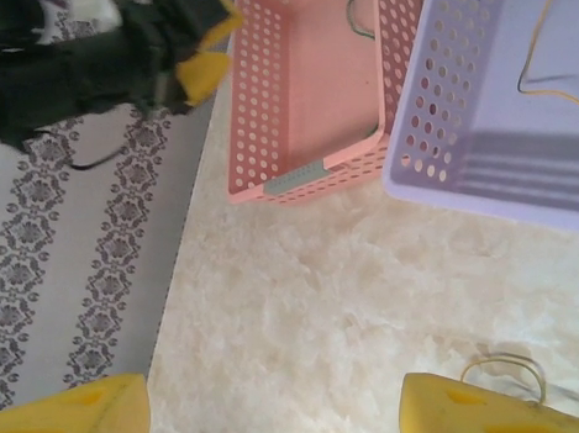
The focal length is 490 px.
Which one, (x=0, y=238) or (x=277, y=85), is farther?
(x=0, y=238)

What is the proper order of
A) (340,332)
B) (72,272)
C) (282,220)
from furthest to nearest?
(72,272) > (282,220) > (340,332)

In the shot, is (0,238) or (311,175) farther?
(0,238)

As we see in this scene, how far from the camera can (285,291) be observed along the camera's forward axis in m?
0.54

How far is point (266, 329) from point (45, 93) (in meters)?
0.34

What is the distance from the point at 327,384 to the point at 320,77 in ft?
1.09

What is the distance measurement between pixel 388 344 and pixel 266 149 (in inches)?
10.05

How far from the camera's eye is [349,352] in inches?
17.73

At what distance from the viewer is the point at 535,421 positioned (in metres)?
0.07

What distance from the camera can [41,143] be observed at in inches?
26.08

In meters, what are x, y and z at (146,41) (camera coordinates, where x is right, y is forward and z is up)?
(-0.102, 0.340, 0.125)

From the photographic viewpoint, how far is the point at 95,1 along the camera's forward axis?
1.273 ft

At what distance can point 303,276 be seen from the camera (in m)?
0.52

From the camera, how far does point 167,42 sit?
13.84 inches

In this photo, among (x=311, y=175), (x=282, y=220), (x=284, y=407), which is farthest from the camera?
(x=282, y=220)

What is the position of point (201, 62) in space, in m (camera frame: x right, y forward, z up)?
(-0.078, 0.429, 0.137)

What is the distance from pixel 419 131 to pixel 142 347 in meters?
0.61

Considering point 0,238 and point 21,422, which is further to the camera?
point 0,238

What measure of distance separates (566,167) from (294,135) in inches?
12.06

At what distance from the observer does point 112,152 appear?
72.7cm

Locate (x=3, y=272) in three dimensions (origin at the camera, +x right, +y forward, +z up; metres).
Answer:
(-0.395, 0.652, -0.077)

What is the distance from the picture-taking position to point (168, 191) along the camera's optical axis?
0.79 m

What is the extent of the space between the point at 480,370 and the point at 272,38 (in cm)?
44.3
